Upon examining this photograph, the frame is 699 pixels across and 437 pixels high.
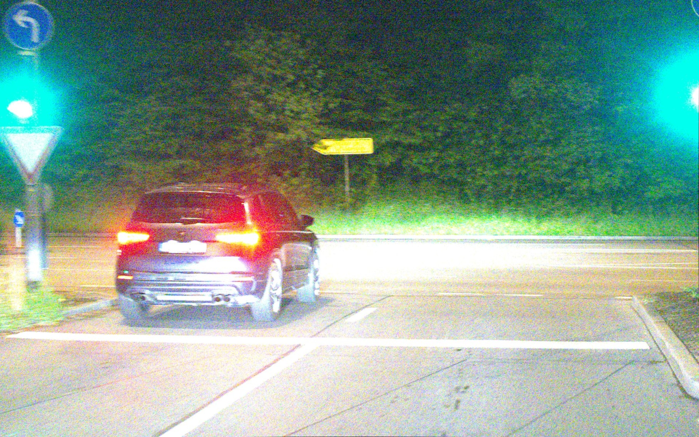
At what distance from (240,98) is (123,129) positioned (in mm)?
4640

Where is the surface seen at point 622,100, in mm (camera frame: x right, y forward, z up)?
(9023, 40893, 3708)

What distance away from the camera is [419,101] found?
43.4 m

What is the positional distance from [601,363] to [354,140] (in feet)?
99.7

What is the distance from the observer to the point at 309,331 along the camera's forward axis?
13406 mm

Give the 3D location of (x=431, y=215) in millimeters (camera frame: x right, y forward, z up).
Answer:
(2698, 39620, -56)

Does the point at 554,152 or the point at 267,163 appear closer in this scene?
the point at 554,152

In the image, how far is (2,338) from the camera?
12.4m

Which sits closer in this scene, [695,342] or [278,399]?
[278,399]

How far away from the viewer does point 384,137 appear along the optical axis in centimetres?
4175

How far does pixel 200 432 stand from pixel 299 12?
36170 millimetres

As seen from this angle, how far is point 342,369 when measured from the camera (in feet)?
34.9

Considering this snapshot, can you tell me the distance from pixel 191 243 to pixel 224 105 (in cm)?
3174

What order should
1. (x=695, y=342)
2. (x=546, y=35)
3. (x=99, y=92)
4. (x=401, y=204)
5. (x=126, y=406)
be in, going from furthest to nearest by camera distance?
(x=99, y=92)
(x=401, y=204)
(x=546, y=35)
(x=695, y=342)
(x=126, y=406)

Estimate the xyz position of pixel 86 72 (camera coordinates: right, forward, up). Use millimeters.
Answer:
(-9509, 45413, 5122)

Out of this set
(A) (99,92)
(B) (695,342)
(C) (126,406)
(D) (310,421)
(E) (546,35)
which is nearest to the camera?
(D) (310,421)

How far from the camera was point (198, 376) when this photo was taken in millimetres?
10228

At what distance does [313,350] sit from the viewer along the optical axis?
466 inches

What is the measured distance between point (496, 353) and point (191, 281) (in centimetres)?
348

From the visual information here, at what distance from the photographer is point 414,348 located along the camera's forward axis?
1204cm

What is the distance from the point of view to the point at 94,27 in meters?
45.3

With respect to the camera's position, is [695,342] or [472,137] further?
[472,137]

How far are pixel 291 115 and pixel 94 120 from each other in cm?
739
